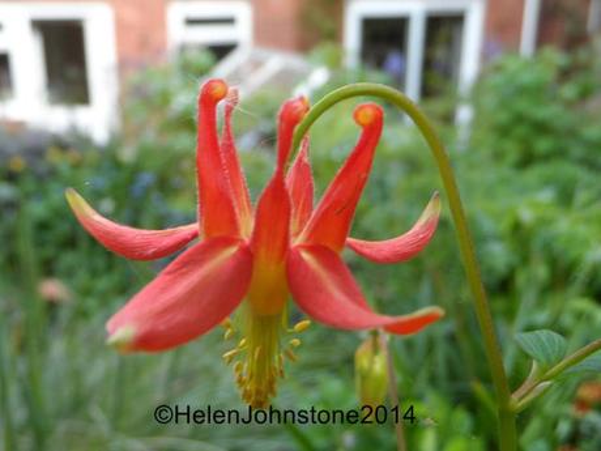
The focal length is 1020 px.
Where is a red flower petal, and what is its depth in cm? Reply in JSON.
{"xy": [275, 224], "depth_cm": 12.0}
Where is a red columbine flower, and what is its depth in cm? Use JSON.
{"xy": [258, 252], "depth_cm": 12.0}
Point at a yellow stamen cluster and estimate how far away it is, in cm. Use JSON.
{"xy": [260, 353], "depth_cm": 12.8}
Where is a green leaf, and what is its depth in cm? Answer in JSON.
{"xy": [542, 345], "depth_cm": 13.1}
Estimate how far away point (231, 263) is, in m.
0.117
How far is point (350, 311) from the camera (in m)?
0.114
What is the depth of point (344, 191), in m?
0.125
